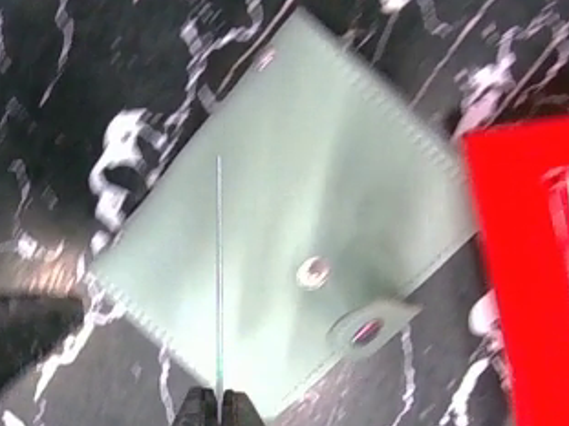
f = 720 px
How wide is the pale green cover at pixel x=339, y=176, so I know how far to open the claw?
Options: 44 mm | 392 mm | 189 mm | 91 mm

91 mm

